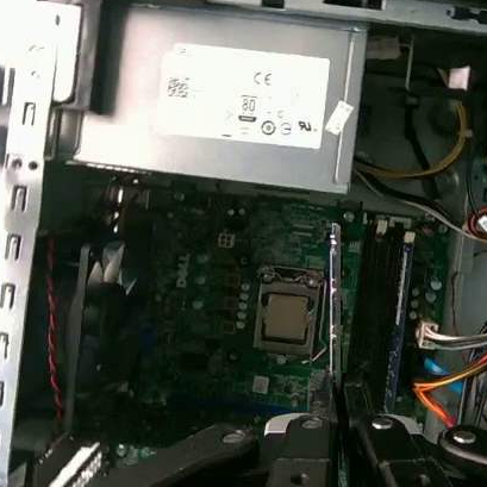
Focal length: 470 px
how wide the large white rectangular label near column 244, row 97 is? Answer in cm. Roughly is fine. 4 cm
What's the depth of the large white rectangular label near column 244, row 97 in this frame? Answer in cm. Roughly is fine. 22 cm
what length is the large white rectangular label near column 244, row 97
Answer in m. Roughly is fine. 0.08 m
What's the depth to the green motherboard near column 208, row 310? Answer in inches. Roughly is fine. 14 in
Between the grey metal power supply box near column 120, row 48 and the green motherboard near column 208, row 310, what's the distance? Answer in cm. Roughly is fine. 21 cm
